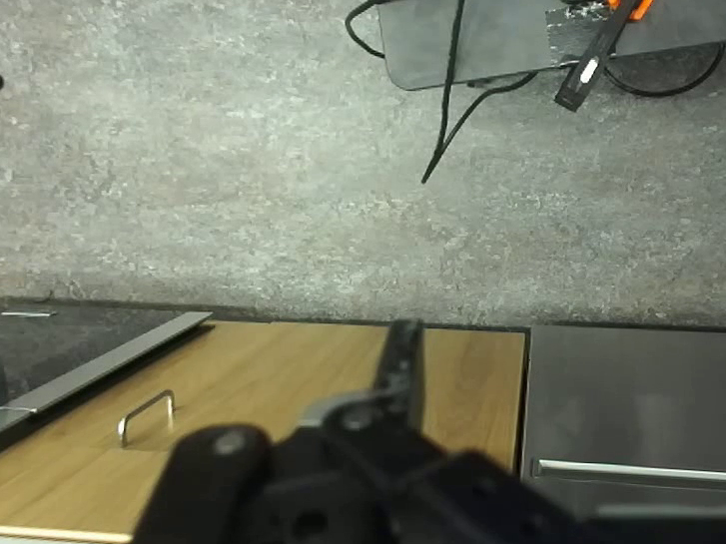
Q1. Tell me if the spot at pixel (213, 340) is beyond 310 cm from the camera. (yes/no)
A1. No.

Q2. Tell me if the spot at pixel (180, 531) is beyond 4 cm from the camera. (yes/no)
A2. Yes.

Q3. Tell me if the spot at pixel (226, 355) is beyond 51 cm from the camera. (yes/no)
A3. Yes.

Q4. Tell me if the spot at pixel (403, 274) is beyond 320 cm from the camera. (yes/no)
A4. No.

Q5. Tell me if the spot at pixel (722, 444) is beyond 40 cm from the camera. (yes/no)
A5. Yes.

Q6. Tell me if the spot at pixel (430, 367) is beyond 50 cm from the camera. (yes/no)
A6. Yes.

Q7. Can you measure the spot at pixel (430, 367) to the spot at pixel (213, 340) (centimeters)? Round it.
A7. Approximately 39 cm.

